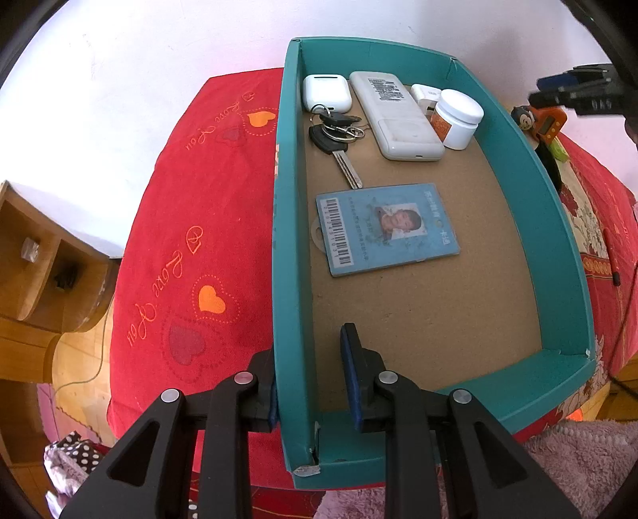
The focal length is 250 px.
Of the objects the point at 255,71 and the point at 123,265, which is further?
the point at 255,71

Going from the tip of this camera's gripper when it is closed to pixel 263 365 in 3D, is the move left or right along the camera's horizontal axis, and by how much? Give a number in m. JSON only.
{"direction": "left", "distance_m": 0.021}

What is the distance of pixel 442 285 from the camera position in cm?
13.3

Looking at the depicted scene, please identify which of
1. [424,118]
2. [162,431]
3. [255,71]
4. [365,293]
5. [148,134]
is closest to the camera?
[162,431]

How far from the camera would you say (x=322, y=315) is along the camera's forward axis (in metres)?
0.127

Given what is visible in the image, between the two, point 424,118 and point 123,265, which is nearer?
point 123,265

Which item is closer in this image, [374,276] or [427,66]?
[374,276]

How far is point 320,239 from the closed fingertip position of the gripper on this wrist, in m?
0.051

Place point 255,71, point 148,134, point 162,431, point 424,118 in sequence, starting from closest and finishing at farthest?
point 162,431
point 424,118
point 255,71
point 148,134

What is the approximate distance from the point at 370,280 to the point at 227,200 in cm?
10.6

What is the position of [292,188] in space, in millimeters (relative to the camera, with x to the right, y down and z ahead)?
(-11, -31, 95)

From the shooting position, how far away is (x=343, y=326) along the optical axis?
4.51 inches

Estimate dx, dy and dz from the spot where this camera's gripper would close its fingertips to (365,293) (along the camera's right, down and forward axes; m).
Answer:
(0.025, -0.020, 0.001)

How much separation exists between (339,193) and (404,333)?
0.092 meters

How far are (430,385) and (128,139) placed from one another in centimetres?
52.3

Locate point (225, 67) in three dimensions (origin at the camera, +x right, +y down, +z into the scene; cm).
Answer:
(-11.8, -24.6, 21.5)

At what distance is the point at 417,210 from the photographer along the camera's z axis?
0.145 m

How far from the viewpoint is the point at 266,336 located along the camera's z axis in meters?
0.126

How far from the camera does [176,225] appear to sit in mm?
148

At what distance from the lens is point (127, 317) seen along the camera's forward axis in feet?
0.414

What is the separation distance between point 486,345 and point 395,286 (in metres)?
0.072

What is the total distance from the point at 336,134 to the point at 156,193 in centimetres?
14.8

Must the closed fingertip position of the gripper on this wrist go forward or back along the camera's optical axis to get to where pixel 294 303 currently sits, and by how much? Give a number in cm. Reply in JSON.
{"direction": "back", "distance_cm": 5.0}

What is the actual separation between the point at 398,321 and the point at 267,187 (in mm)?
117

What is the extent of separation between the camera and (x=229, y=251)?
0.465ft

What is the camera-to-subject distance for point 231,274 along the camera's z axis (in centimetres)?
13.7

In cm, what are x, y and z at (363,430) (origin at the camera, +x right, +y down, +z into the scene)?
(1.3, 5.1, 6.3)
